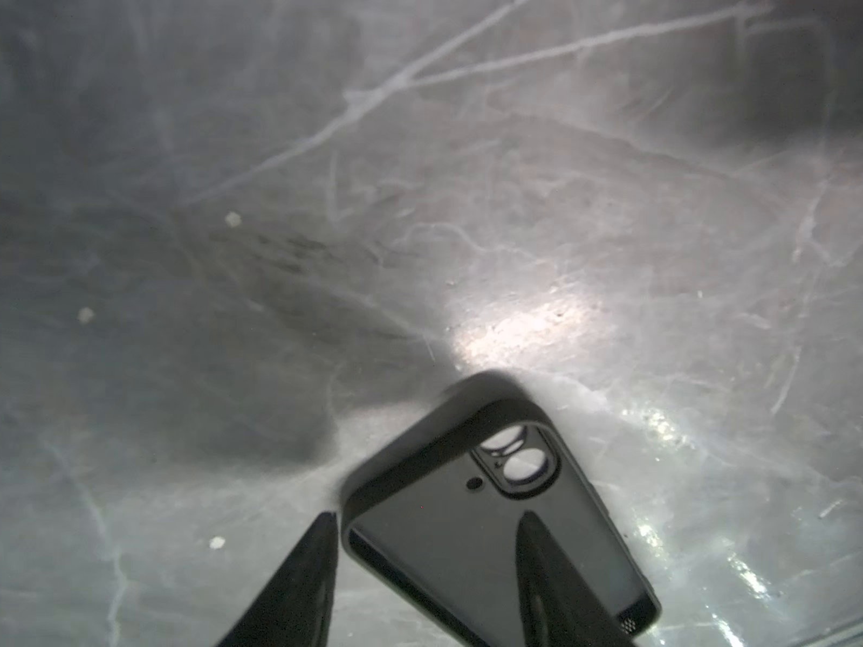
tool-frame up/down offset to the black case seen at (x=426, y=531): down by 1.1 in
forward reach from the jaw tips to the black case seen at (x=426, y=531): 0.8 in
